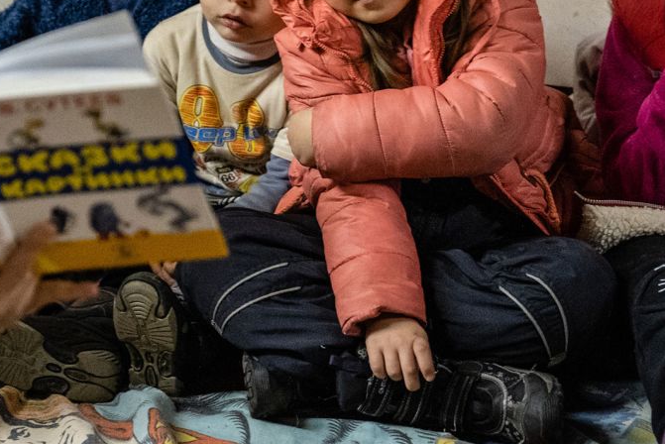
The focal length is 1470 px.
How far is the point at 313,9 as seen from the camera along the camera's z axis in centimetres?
272

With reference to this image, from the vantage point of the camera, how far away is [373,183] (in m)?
2.70

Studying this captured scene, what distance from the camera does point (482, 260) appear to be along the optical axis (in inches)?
109

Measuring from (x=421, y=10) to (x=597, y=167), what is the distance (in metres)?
0.54

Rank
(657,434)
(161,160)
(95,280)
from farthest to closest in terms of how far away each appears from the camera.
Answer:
(657,434)
(95,280)
(161,160)

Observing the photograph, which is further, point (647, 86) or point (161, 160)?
point (647, 86)

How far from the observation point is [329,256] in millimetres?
2668

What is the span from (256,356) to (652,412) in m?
0.73

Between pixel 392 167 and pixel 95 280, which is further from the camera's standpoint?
pixel 392 167

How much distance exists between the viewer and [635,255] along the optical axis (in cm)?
274

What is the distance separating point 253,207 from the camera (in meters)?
2.92

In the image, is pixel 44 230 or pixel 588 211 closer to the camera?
pixel 44 230

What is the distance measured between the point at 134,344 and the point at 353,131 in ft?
2.03

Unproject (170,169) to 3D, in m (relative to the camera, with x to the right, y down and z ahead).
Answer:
(-0.15, -0.05, 1.38)

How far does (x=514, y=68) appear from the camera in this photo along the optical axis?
104 inches

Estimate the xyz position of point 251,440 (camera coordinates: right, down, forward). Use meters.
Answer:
(-0.14, 0.39, 2.65)

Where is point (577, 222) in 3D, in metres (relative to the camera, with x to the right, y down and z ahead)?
(0.48, 0.00, 2.87)

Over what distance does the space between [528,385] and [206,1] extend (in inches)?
41.1

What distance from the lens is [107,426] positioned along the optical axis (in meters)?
2.71

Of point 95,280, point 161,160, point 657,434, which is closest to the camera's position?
point 161,160

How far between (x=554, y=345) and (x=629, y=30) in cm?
68

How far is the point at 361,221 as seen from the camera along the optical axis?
2.65m

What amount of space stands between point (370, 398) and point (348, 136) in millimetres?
473
